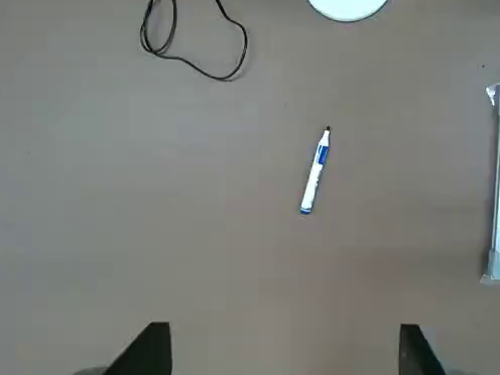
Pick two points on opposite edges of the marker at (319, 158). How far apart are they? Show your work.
Physical size ≈ 13.6 cm
Endpoints: (304, 213), (329, 126)
Size in the image = √((329 − 304)² + (213 − 126)²) = 91 px
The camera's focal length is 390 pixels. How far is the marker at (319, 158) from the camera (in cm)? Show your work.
Distance = focal length × physical size ÷ size in the image = 390 × 13.6 ÷ 91 = 58.3 cm
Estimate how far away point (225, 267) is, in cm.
62.6
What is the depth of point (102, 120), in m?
0.608
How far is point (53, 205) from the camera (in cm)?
62.6
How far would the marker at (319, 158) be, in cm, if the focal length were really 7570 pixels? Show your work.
Distance = focal length × physical size ÷ size in the image = 7570 × 13.6 ÷ 91 = 1131.3 cm
